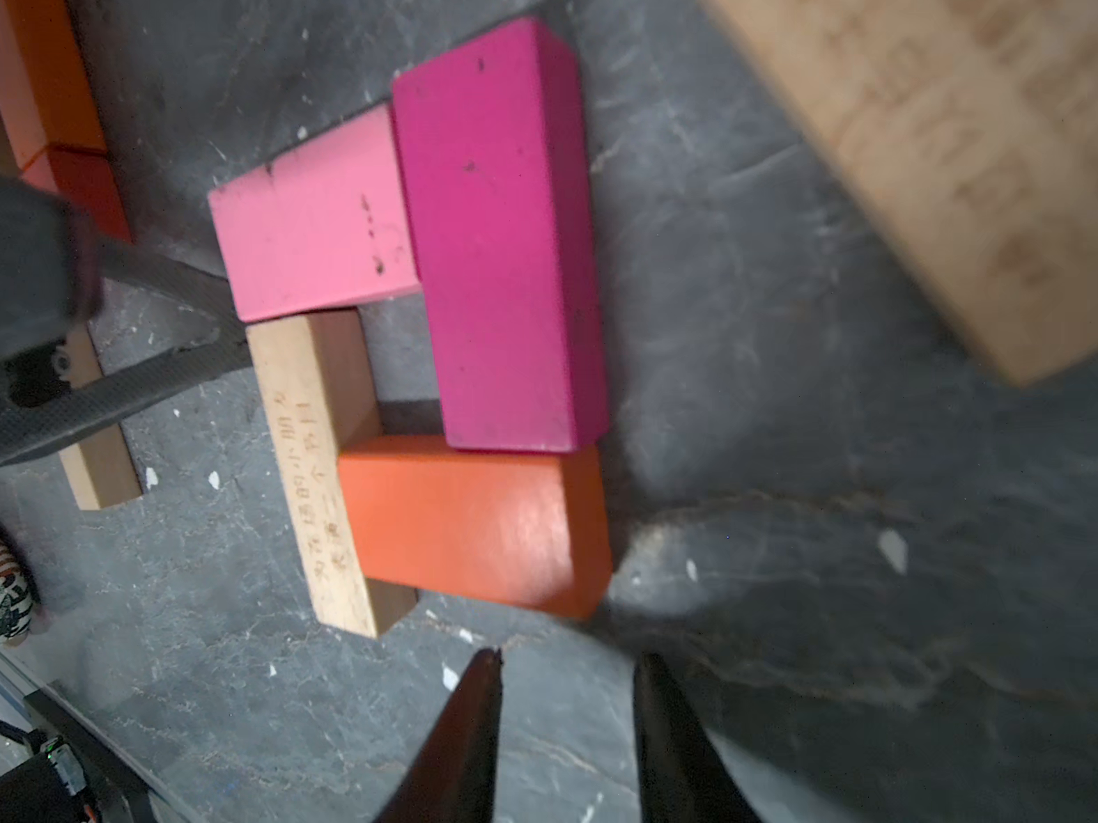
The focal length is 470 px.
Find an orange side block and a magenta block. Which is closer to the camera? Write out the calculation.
Orange side block: at (69, 174), depth ≈ 14.5 cm
Magenta block: at (487, 107), depth ≈ 7.1 cm
Comparison: 7.1 < 14.5
Closer to the camera: magenta block
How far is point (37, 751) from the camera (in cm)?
36.1
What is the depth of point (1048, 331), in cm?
5.1
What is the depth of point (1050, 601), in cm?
6.4
